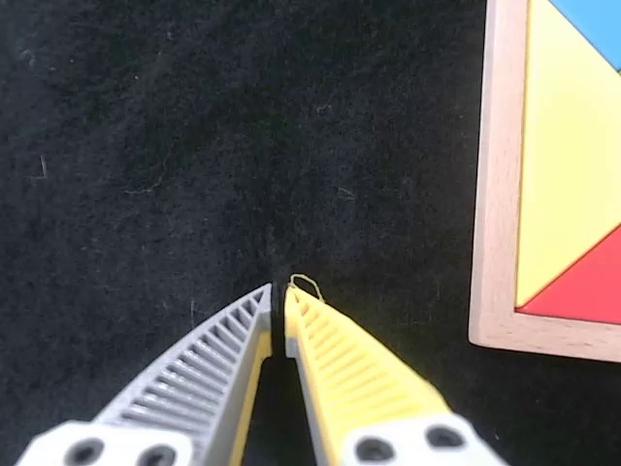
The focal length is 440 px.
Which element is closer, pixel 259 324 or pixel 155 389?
pixel 155 389

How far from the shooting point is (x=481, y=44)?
0.149 m

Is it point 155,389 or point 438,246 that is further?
point 438,246

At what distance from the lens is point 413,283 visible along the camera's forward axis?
140 millimetres

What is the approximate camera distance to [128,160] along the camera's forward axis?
0.154m

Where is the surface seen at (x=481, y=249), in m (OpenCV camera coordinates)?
(0.055, 0.004, 0.140)

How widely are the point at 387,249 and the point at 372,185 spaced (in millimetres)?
22

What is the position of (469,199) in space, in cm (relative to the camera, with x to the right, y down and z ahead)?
(5.2, -1.1, 14.3)

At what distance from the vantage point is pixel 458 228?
142mm

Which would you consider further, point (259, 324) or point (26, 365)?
point (26, 365)

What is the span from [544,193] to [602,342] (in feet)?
0.156

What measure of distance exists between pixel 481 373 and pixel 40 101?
7.00 inches

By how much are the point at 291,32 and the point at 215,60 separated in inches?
1.13

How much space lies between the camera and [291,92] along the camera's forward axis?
0.153 meters

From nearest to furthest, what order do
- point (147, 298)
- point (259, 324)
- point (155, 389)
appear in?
point (155, 389) < point (259, 324) < point (147, 298)

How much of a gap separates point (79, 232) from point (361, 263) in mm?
98

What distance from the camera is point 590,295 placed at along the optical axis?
5.25 inches

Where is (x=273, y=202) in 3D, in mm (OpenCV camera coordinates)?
(-12, -11, 148)

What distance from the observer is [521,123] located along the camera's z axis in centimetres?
14.2

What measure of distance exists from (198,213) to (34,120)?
7.1 cm

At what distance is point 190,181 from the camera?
0.151 meters

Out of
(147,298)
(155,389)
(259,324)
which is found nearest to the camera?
(155,389)

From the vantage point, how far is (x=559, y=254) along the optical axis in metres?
0.136
